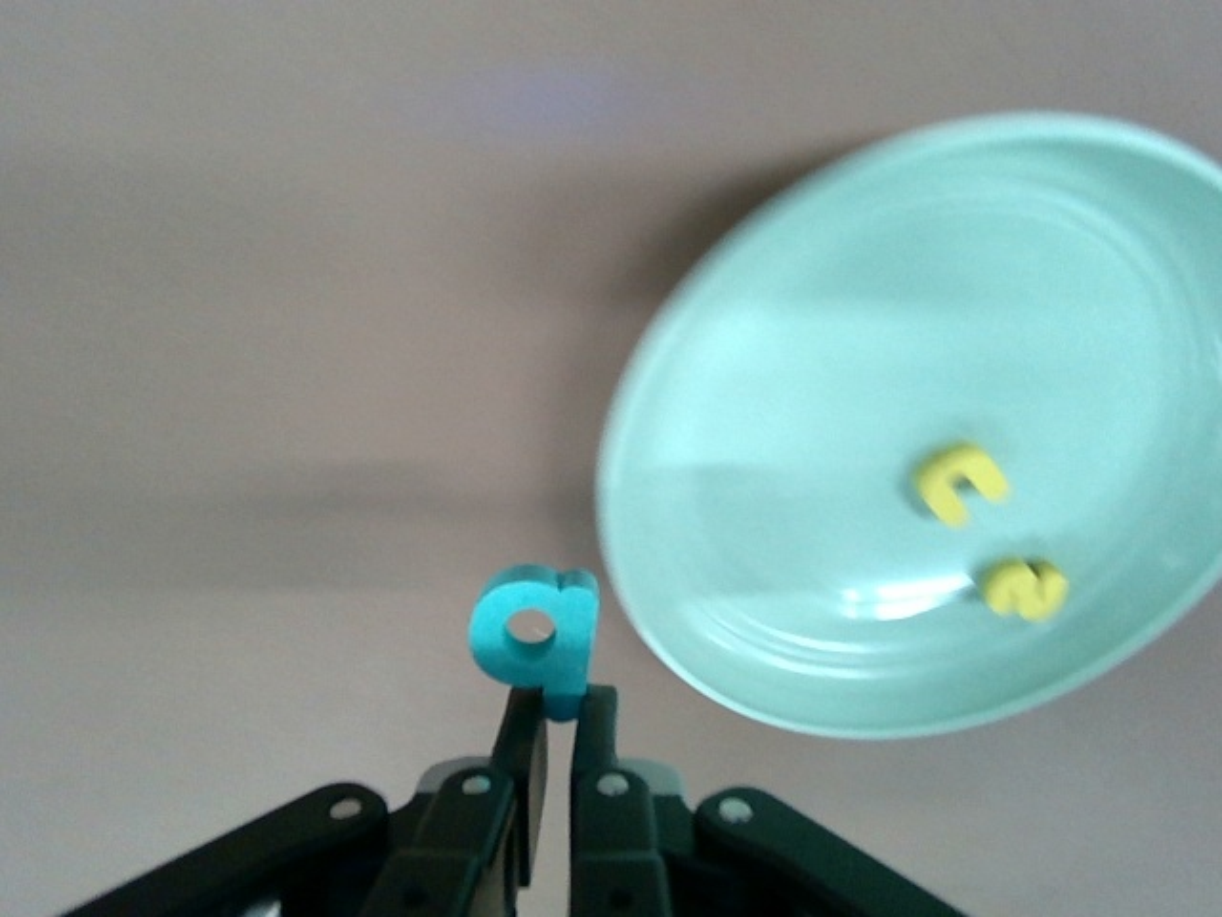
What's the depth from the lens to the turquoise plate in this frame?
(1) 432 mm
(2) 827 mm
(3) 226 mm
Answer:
(3) 226 mm
